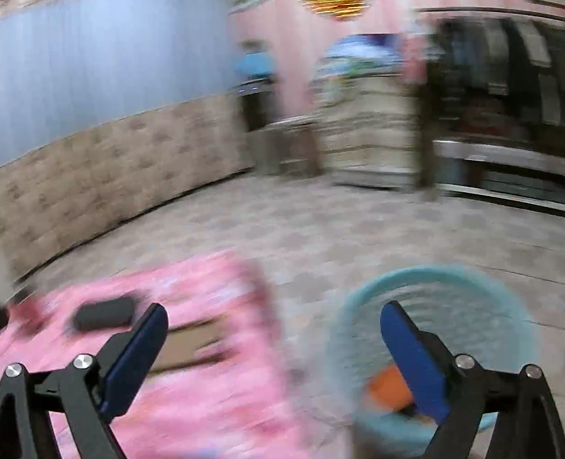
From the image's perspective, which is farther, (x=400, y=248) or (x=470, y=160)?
(x=470, y=160)

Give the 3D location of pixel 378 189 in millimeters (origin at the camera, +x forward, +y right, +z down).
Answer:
(2077, 745, -308)

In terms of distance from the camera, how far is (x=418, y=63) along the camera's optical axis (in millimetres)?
1385

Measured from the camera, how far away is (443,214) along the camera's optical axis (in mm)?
1537

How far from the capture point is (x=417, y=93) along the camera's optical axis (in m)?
1.637

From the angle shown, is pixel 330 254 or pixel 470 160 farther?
pixel 470 160

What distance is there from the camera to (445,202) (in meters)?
1.671

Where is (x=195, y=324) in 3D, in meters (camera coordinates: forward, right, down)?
(0.367, -0.121, 0.134)

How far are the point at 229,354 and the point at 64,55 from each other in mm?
2650

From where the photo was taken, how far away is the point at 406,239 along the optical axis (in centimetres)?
137.4

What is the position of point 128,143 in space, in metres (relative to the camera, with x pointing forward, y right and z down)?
(2.186, -1.395, -0.779)

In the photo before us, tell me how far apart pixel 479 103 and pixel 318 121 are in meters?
1.265

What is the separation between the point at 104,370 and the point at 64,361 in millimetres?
410

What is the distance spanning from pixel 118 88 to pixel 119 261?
5.113ft

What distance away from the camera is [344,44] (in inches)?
69.30

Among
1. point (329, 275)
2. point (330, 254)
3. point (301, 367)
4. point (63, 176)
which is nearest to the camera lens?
point (301, 367)

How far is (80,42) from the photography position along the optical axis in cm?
152.9

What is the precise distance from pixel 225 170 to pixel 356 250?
6.825 ft

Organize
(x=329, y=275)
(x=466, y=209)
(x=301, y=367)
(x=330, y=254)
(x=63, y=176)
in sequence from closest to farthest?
1. (x=301, y=367)
2. (x=329, y=275)
3. (x=330, y=254)
4. (x=466, y=209)
5. (x=63, y=176)

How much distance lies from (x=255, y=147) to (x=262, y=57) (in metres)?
0.998

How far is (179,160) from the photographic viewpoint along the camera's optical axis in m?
2.619

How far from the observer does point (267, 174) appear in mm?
2959

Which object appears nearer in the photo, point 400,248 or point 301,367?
point 301,367
